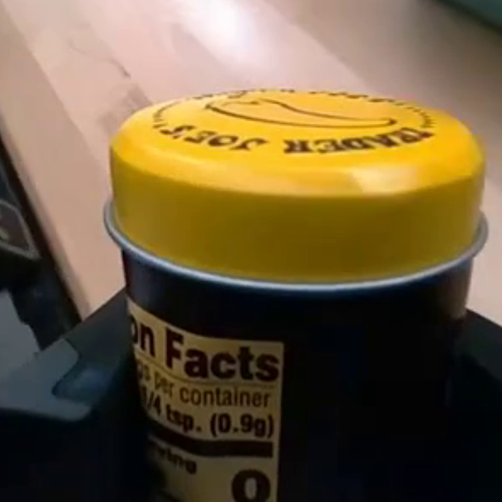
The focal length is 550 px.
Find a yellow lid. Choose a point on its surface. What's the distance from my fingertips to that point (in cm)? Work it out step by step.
Where the fingertips would meet: at (274, 289), depth ≈ 10.9 cm
Yellow lid: at (296, 181), depth ≈ 5.5 cm
Ahead = object depth - fingertip depth = 5.5 - 10.9 = -5.4 cm
Right of the fingertips ≈ -0.3 cm
Down from the fingertips ≈ -2.0 cm
Total distance = √(ahead² + right² + down²) = √((-5.4)² + (-0.3)² + (-2.0)²) = 5.8 cm
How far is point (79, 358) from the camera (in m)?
0.067
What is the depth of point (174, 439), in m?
0.069
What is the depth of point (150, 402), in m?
0.071
